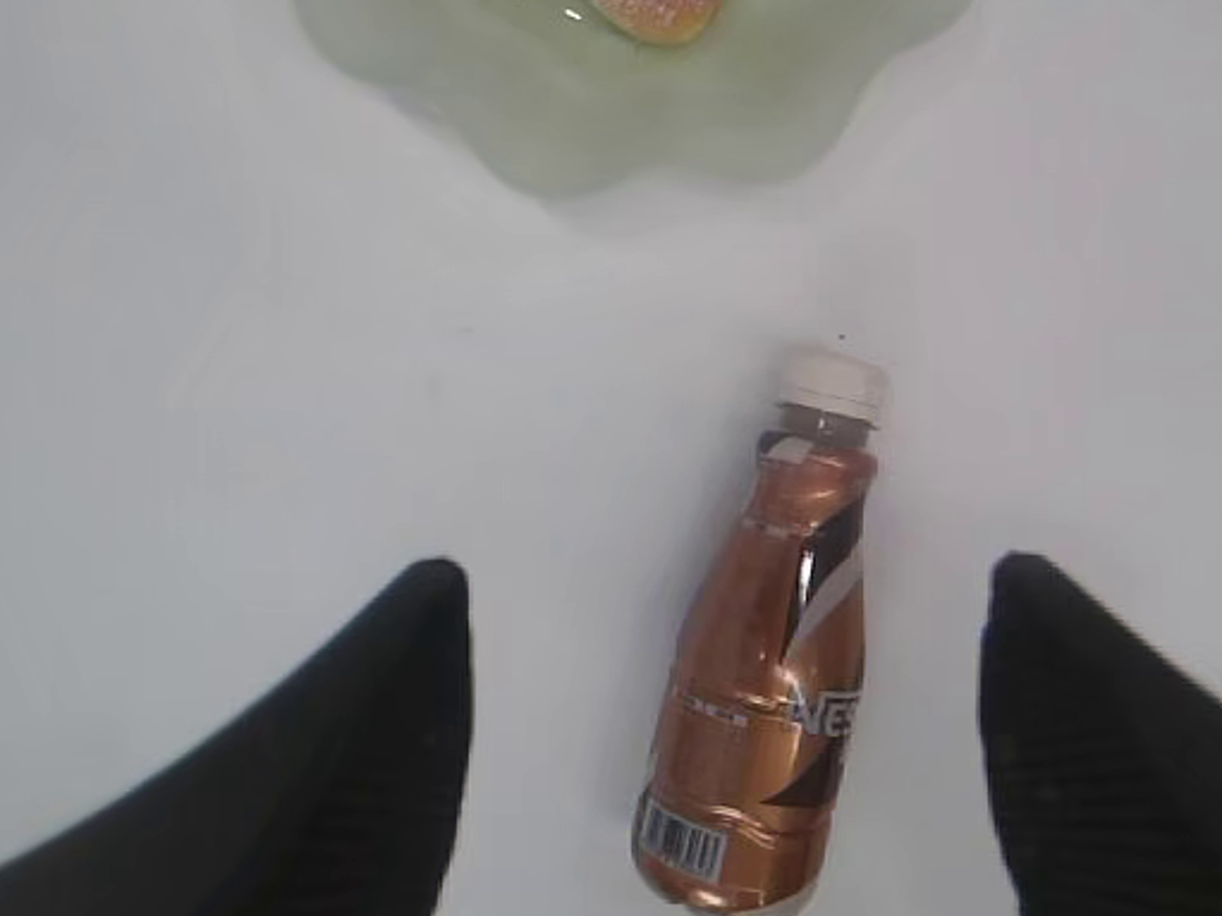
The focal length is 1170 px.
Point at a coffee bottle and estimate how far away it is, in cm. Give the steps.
Location: (764, 694)
Edge pixels: (687, 618), (864, 656)
Size in pixels = √((864 − 687)² + (656 − 618)²) = 181 px
Physical size ≈ 5.4 cm
Depth = focal length × physical size / size in pixels = 1170 × 5.4 / 181 = 34.9 cm
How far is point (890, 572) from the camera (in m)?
0.392
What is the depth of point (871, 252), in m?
0.395
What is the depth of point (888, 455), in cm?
39.3
